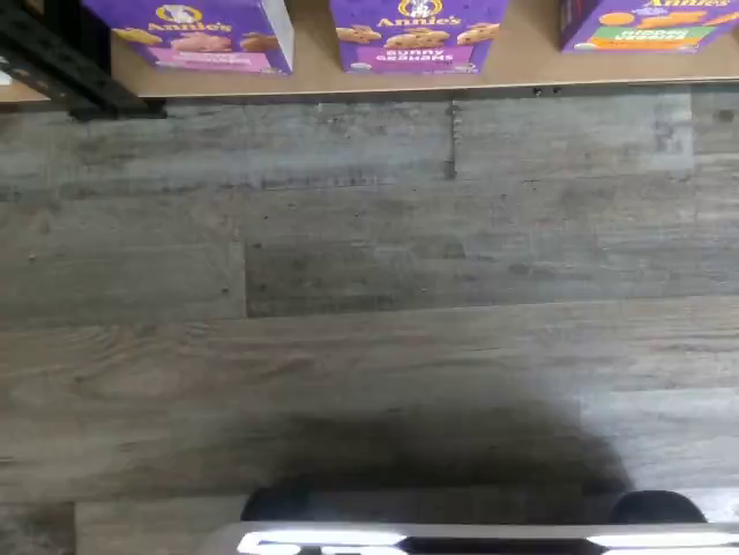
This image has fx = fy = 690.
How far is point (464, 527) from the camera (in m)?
0.531
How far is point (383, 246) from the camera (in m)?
0.779
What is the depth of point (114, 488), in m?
0.784
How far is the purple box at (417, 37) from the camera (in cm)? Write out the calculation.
Physical size ≈ 13.5 cm
Edges: (338, 37), (495, 37)
Apparent size = 495 - 338 = 157 px
Distance from the camera = focal length × physical size / apparent size = 690 × 13.5 / 157 = 59.3 cm
